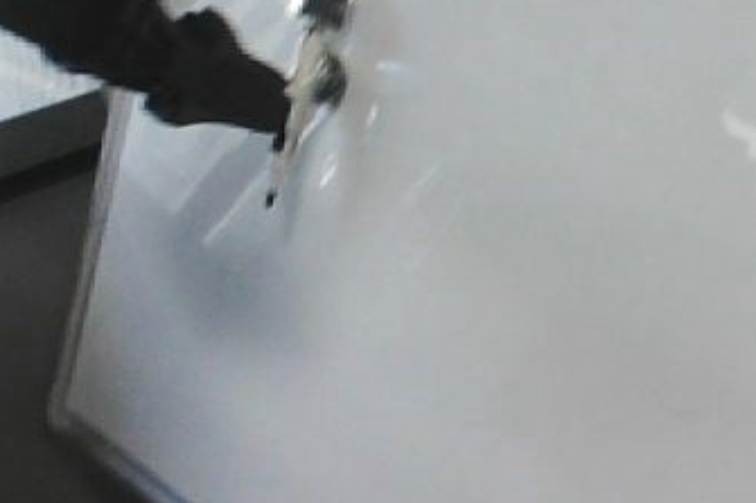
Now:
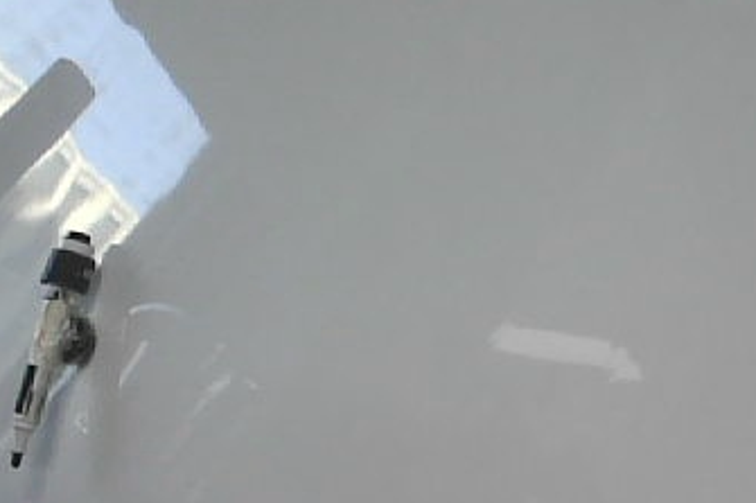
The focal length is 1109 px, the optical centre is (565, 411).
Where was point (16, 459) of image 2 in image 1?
[270, 199]
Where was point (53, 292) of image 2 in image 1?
[310, 24]
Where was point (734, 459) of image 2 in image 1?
out of view
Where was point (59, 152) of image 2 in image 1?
out of view
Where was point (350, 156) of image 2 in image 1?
out of view
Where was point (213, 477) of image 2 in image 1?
[454, 229]
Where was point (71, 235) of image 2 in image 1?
out of view
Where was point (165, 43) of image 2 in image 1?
out of view
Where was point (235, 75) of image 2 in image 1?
out of view
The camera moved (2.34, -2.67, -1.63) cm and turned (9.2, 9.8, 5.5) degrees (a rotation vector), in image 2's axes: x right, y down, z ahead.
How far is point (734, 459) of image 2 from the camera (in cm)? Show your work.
Match in image 1: out of view, so can't triangulate
Estimated depth: about 44.9 cm
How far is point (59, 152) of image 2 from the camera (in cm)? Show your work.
Match in image 1: out of view, so can't triangulate
Estimated depth: about 66.9 cm
